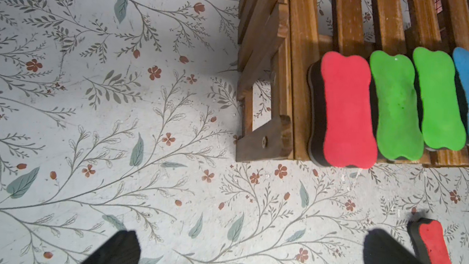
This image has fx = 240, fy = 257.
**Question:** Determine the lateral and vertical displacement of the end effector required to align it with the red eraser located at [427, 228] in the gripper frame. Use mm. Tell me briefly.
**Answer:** It's 235 millimeters right and 187 millimeters down.

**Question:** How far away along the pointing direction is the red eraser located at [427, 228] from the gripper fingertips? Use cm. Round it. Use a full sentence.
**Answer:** Projected onto the approach axis, the distance from the fingertips to the red eraser located at [427, 228] comes to 15 centimeters.

